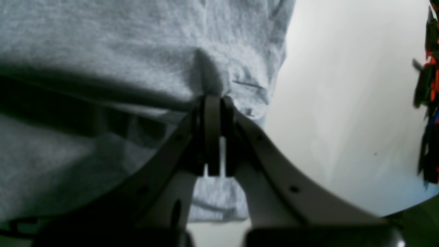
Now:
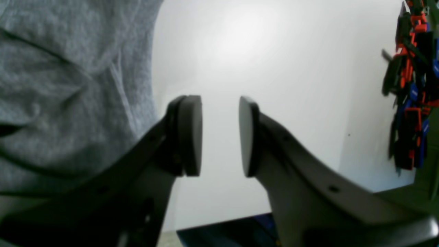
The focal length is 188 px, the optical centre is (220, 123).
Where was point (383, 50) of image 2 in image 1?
[414, 60]
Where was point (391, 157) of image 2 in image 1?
[420, 172]
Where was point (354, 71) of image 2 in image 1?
[378, 87]
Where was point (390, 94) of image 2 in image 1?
[421, 105]
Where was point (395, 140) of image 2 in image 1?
[425, 153]
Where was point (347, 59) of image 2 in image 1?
[370, 75]
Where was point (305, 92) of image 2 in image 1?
[322, 116]
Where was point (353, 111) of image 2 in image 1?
[376, 128]
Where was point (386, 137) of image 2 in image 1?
[415, 152]
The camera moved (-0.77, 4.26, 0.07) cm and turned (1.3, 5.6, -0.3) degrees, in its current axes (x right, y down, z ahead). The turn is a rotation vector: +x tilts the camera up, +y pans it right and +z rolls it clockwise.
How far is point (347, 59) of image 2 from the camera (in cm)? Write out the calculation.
In image 1: (370, 75)
Lens distortion: small
With the camera's turn undone = (370, 75) rotated by (-1.3, -5.6, 0.3) degrees = (342, 83)
Shift in y = 83 - 59 = 24 px
Pixels from centre = 83 - 123 = -40 px
Depth = (focal length × move down - pixels from centre × move ahead) / shift = (188 × 4.26 - (-40) × 0.07) / 24 = (800.88 - (-2.8)) / 24 = 803.68 / 24 = 33.5 cm
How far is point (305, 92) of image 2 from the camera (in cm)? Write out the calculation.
In image 1: (322, 116)
Lens distortion: small
With the camera's turn undone = (322, 116) rotated by (-1.3, -5.6, 0.3) degrees = (299, 121)
Shift in y = 121 - 92 = 29 px
Pixels from centre = 121 - 123 = -2 px
Depth = (focal length × move down - pixels from centre × move ahead) / shift = (188 × 4.26 - (-2) × 0.07) / 29 = (800.88 - (-0.14)) / 29 = 801.02 / 29 = 27.6 cm
